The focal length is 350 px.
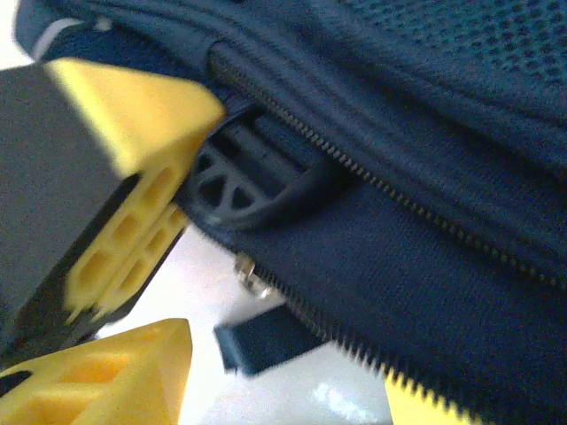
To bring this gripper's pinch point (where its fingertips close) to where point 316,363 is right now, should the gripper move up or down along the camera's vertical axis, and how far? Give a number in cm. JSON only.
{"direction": "down", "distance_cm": 3.6}

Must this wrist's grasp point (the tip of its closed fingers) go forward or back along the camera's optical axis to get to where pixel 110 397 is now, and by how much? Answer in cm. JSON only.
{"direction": "back", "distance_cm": 3.7}

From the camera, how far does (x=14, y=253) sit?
0.07m

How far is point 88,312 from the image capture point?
0.09m

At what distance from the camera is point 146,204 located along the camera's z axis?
0.09m

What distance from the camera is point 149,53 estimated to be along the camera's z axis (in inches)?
4.43

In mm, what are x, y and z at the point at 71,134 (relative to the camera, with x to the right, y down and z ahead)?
(-47, -18, 77)

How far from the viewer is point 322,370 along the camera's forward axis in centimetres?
15.8

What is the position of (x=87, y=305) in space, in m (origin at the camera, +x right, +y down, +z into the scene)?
(-0.049, 0.023, 0.086)

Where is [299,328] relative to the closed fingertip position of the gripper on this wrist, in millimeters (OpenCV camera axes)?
(7, 22, 73)

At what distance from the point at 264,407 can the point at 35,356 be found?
0.413ft

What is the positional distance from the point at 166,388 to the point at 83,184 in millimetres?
48

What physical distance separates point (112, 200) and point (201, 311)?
0.14 metres

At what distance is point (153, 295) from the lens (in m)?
0.23

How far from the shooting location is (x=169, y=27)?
10.5 cm

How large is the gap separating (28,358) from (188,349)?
3.5 centimetres

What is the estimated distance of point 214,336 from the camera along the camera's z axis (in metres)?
0.20

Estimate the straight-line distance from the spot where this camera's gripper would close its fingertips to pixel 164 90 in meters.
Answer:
0.07

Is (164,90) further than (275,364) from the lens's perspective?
No

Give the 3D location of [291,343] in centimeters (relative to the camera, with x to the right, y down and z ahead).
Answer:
(0.4, 6.4, 16.9)

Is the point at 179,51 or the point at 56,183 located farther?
the point at 179,51

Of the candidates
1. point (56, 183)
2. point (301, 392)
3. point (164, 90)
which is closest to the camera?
point (56, 183)

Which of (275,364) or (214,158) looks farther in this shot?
(275,364)

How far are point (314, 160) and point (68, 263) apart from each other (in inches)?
2.36

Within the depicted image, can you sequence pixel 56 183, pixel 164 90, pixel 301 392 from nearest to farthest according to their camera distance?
pixel 56 183
pixel 164 90
pixel 301 392

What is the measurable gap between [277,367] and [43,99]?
14.8 cm

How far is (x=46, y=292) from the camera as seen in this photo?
7.0 centimetres
